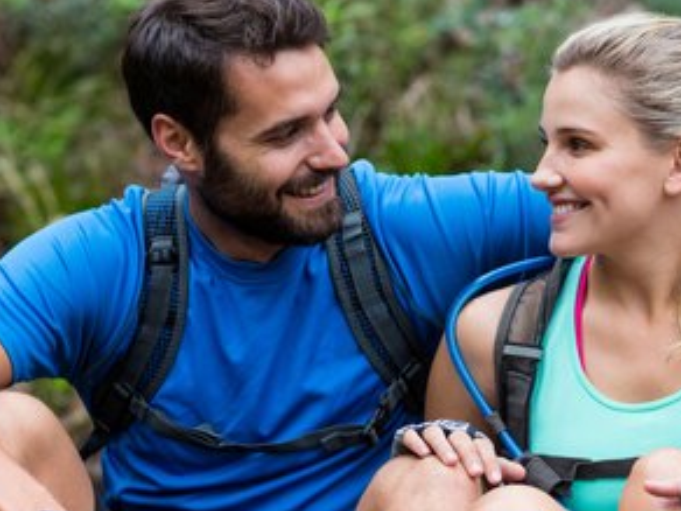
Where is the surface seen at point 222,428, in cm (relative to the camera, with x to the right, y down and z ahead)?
(-24, 36, 790)

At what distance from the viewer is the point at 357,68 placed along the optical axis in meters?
14.3

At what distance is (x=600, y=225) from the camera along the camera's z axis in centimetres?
717

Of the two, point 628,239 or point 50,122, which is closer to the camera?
point 628,239

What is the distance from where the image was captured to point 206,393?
25.9 ft

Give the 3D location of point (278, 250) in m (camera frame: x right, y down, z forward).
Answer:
(-0.13, -0.01, 8.04)

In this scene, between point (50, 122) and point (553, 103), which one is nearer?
point (553, 103)

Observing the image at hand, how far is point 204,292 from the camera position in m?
7.94

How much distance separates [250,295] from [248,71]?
468mm

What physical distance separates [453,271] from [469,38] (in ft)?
25.2

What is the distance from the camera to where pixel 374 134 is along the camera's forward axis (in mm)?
14978

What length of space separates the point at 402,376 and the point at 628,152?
1.03 m

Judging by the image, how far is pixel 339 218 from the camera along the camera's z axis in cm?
788

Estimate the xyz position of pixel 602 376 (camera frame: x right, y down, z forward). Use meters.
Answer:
(0.50, 0.23, 7.24)

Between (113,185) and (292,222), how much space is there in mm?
7177

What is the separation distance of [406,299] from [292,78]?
1.76ft

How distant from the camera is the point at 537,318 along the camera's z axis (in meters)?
7.39

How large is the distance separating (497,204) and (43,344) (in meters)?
1.05

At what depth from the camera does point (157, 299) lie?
786cm

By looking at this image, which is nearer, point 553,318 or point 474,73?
point 553,318

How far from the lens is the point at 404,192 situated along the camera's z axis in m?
8.05
